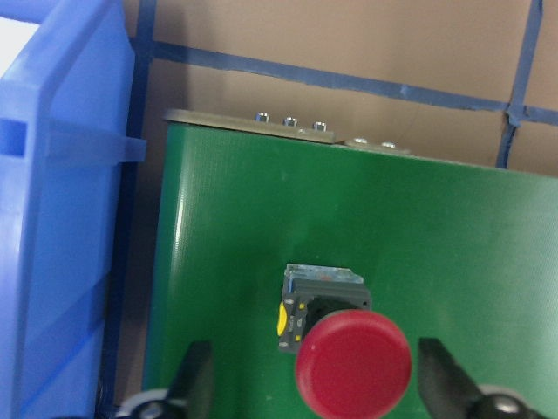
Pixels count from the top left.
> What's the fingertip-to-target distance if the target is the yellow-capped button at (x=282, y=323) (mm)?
approximately 27 millimeters
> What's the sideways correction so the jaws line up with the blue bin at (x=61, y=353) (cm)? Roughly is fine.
12 centimeters to the left
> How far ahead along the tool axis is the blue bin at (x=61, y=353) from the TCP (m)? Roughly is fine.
approximately 0.03 meters
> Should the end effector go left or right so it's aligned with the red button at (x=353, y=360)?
right
